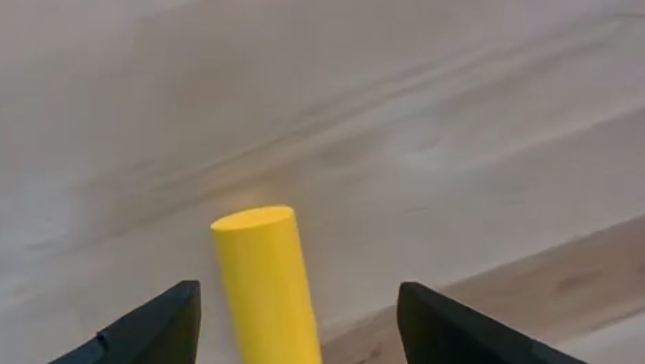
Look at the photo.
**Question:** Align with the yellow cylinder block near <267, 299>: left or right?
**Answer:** Left

